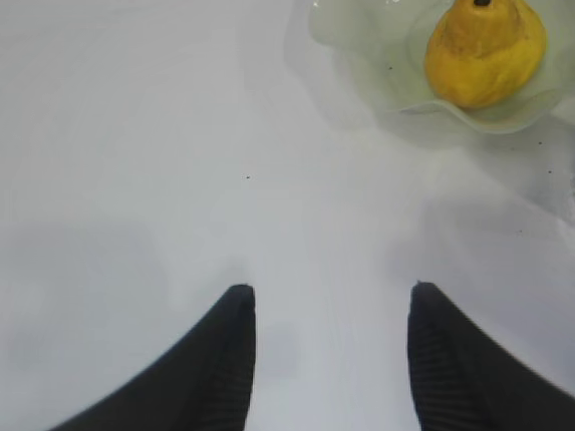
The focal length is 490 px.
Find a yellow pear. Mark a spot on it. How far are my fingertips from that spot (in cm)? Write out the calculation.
Where the fingertips would meet: at (330, 318), depth ≈ 12.0 cm
Yellow pear: at (487, 45), depth ≈ 28.4 cm
Ahead = object depth − fingertip depth = 28.4 − 12.0 = 16.4 cm
Right of the fingertips ≈ 9.2 cm
Down from the fingertips ≈ -11.4 cm
Distance = √(ahead² + right² + down²) = √(16.4² + 9.2² + (-11.4)²) = 22.0 cm
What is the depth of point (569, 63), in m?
0.340
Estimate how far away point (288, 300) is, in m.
0.300
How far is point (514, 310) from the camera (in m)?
0.278
